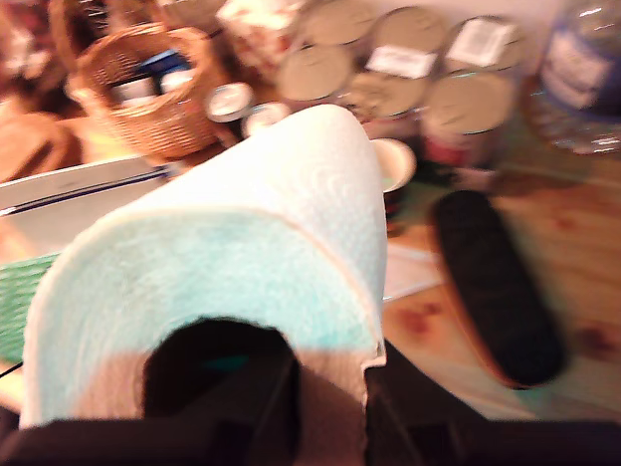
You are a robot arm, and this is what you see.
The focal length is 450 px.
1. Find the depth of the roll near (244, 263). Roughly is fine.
9 cm
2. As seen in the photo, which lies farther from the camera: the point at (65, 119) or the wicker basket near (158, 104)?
the point at (65, 119)
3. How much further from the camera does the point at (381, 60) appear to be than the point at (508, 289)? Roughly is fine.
10 cm
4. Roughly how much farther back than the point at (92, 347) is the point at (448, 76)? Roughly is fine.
46 cm
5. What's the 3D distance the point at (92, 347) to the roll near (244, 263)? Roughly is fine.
4 cm
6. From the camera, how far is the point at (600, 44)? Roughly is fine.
47 cm
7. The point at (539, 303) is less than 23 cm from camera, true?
no
